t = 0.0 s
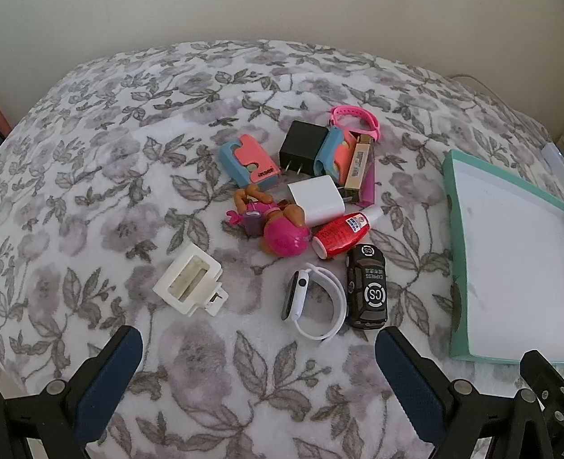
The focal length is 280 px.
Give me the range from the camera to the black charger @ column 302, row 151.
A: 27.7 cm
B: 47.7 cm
A
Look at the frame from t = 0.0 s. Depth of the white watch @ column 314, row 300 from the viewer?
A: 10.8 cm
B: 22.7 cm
B
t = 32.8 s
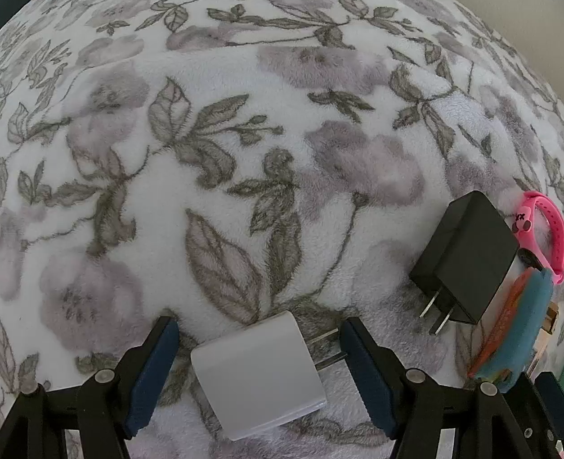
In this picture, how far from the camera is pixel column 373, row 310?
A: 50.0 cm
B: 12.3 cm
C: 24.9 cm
B
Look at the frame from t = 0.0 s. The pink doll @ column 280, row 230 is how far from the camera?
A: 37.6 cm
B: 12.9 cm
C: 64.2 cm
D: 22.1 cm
D
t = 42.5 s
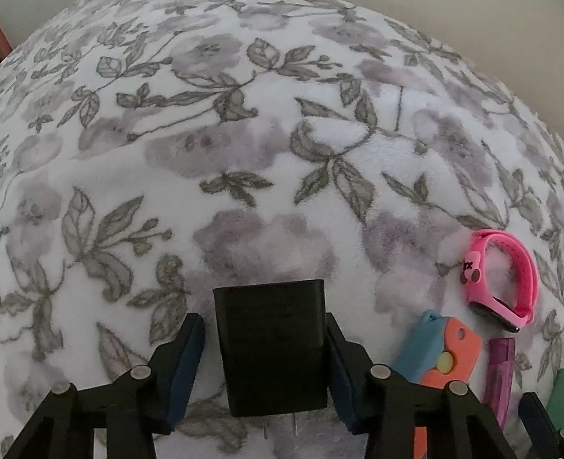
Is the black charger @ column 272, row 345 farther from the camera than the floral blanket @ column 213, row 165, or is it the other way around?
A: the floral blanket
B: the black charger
A
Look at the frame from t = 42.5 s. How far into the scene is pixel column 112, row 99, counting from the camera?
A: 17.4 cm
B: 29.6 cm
A
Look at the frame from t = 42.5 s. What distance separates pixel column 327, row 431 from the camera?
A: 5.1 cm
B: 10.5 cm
B
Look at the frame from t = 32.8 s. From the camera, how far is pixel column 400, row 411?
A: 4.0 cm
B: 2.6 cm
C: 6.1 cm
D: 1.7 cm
C
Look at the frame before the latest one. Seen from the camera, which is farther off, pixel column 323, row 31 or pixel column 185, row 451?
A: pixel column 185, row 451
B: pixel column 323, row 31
B
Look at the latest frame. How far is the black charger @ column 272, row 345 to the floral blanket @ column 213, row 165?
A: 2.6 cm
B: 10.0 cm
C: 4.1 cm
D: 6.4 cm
B
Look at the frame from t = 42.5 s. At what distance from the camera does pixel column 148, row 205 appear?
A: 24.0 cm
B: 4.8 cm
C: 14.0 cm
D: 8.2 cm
C
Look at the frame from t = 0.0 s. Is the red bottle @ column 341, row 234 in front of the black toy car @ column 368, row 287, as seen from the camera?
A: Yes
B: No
B
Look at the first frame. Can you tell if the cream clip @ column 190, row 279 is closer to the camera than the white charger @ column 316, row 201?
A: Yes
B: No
A
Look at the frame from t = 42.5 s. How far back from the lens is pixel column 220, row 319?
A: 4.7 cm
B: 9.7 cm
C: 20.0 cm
B
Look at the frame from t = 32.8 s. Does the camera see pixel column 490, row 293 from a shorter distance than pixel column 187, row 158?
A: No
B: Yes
B
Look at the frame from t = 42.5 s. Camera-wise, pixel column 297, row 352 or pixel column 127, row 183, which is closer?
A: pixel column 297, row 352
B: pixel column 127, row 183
A
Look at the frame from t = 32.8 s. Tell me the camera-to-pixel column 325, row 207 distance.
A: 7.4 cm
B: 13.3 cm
B
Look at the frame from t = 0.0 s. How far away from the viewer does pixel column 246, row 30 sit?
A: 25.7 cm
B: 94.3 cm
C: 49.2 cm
C
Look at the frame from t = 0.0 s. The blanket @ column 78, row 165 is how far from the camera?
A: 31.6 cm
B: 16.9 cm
A
